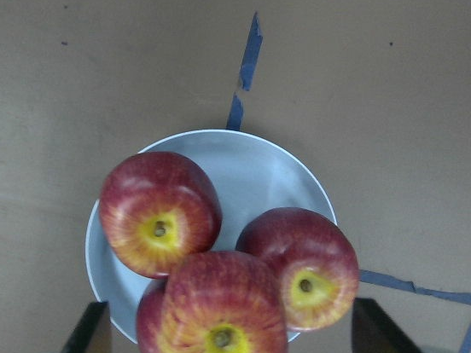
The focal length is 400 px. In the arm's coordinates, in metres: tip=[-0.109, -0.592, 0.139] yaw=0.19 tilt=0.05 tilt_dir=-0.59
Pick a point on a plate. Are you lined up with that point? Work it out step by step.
Plate: at (255, 176)
Going straight down, the gripper lands at: (223, 280)
Offset right in the picture ≈ 0.034 m
Offset up in the picture ≈ 0.031 m
Picture right, in the arm's axes = (cos(yaw), sin(yaw)) = (cos(0.19), sin(0.19)) = (0.982, 0.189)
Picture up, in the arm's axes = (-sin(yaw), cos(yaw)) = (-0.189, 0.982)
Move = offset right · picture right + offset up · picture up = 0.034 · (0.982, 0.189) + 0.031 · (-0.189, 0.982) = (0.028, 0.037) m
New position = tip + move = (-0.109, -0.592) + (0.028, 0.037) = (-0.081, -0.555) m
Distance to move = √(0.028² + 0.037²) = 0.046 m
Lined up (within 0.02 m)? 0.046 ≥ 0.02, so no
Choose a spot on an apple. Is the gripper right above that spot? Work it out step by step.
Apple: at (309, 253)
Going straight down, the gripper lands at: (223, 280)
Offset right in the picture ≈ 0.055 m
Offset up in the picture ≈ -0.005 m (measured in the arm's xy plane; from this camera angle, the point appears above the landing spot)
Picture right, in the arm's axes = (cos(yaw), sin(yaw)) = (cos(0.19), sin(0.19)) = (0.982, 0.189)
Picture up, in the arm's axes = (-sin(yaw), cos(yaw)) = (-0.189, 0.982)
Move = offset right · picture right + offset up · picture up = 0.055 · (0.982, 0.189) + (-0.005) · (-0.189, 0.982) = (0.055, 0.005) m
New position = tip + move = (-0.109, -0.592) + (0.055, 0.005) = (-0.054, -0.587) m
Distance to move = √(0.055² + 0.005²) = 0.055 m
Lined up (within 0.02 m)? 0.055 ≥ 0.02, so no
